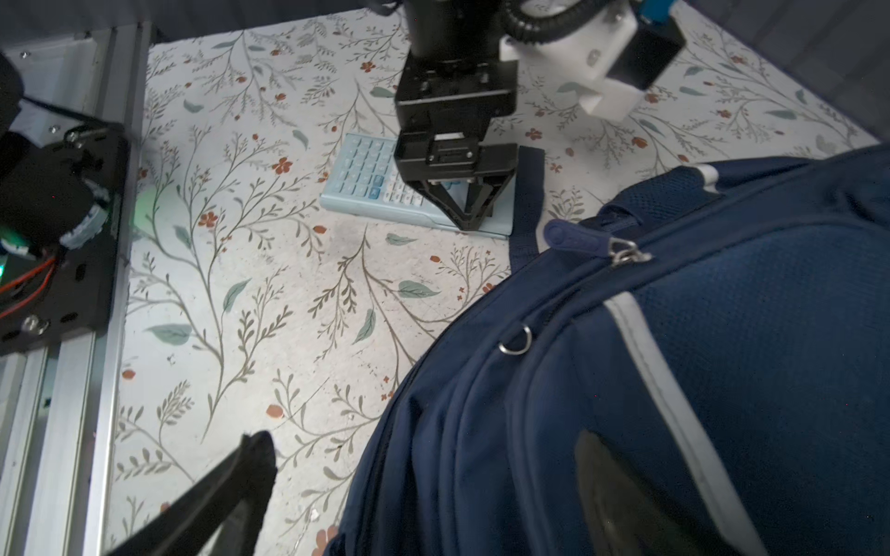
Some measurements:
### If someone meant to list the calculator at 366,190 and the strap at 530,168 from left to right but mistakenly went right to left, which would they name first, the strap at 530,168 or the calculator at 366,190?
the strap

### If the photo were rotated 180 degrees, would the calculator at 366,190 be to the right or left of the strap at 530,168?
right

